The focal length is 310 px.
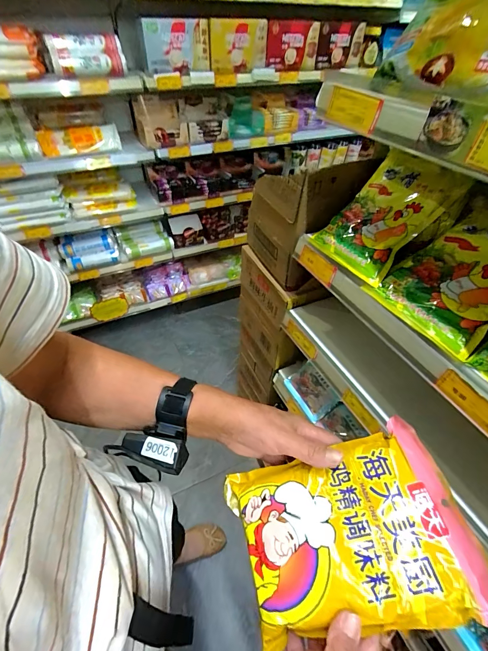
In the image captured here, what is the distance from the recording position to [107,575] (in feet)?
0.77

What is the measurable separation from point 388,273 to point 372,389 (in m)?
0.24

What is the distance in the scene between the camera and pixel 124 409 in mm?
351

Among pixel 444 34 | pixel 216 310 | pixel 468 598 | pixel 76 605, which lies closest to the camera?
pixel 76 605

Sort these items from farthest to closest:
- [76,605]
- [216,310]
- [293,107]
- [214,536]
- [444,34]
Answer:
[216,310]
[293,107]
[214,536]
[444,34]
[76,605]

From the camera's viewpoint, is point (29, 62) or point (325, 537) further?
point (29, 62)

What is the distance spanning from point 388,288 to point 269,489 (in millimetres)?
350

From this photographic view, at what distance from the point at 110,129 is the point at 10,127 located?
0.39 m

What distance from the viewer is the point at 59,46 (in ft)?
3.74

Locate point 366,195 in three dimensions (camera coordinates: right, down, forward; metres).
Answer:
(0.220, -0.232, 0.563)

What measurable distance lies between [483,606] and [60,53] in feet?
5.66

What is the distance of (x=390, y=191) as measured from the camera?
0.53 m

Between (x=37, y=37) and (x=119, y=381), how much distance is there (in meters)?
1.48

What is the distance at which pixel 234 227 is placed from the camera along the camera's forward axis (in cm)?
174.5

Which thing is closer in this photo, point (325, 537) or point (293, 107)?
point (325, 537)

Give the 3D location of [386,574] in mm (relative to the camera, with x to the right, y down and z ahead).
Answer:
(126, 220, 277)

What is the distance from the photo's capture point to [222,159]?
1.67 metres

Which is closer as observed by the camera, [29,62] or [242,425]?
[242,425]

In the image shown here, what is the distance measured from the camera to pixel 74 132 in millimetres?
1305

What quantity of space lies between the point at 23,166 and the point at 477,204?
148.5 centimetres

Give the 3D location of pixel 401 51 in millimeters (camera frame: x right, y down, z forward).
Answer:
(181, -316, 362)

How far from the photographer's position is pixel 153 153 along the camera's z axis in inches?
54.32

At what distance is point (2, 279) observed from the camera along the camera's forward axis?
0.750 ft
